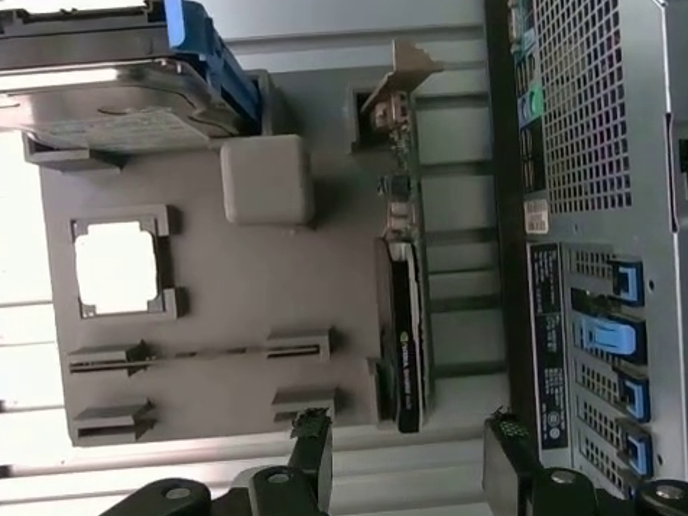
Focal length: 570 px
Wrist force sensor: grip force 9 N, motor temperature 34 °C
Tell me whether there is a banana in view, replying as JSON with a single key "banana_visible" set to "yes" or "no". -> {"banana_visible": "no"}
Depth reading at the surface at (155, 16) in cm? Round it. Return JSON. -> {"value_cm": 18}
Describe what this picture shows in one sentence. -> A grey tray holding computer parts, including a hard drive and an upright circuit board, sits on a pale ridged surface beside a metal computer case, with two dark gripper fingers at the bottom edge.
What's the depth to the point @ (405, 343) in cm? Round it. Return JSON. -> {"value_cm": 26}
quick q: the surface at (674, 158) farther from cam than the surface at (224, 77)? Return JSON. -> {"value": false}
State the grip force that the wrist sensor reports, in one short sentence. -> The grip force is 9 N.
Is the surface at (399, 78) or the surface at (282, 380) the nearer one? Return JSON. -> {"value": "surface at (399, 78)"}
